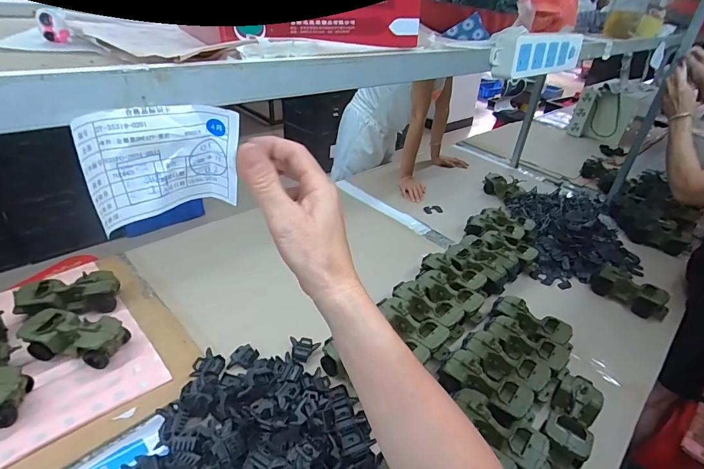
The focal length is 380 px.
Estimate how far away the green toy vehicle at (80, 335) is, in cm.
77.4
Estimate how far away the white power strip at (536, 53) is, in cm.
54.7
